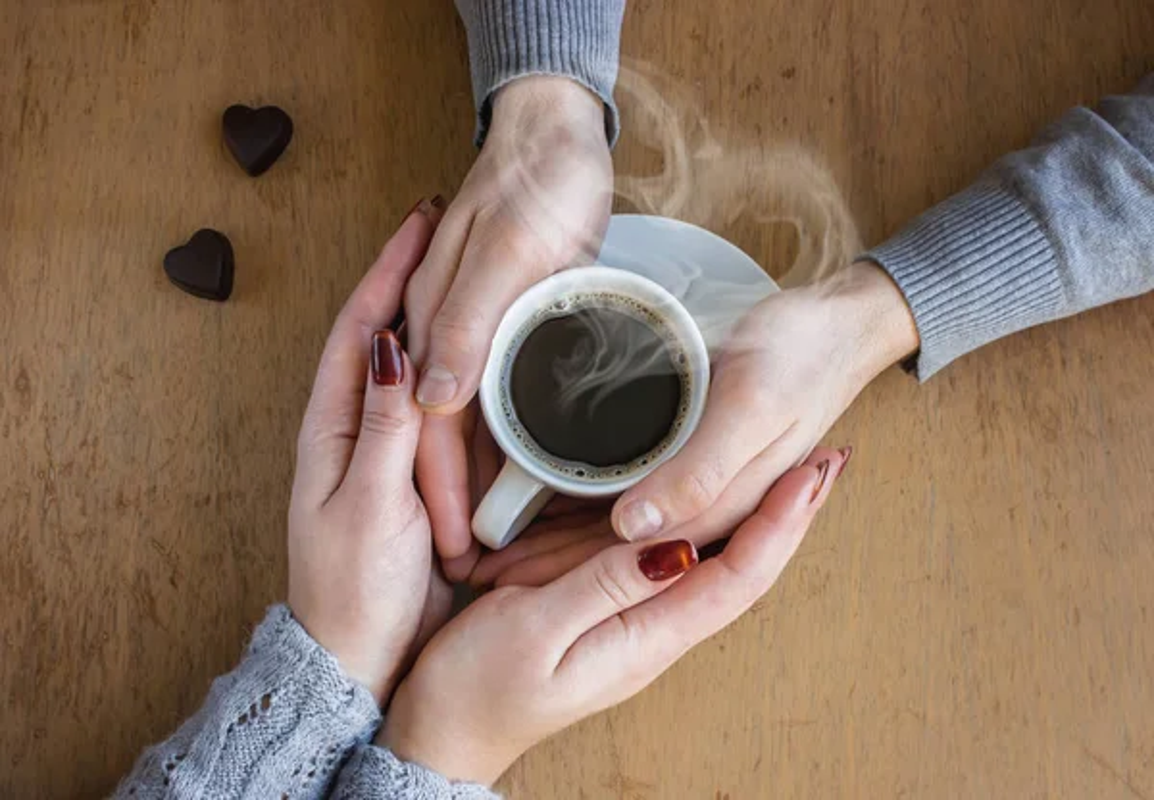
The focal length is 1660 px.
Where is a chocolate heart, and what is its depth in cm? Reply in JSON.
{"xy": [256, 135], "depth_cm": 63.1}
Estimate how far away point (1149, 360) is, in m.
0.607
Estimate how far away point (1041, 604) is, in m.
0.588
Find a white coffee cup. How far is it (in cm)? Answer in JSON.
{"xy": [522, 458], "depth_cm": 54.4}
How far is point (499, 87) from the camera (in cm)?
60.3
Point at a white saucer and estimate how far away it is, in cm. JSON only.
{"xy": [689, 270], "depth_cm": 56.6}
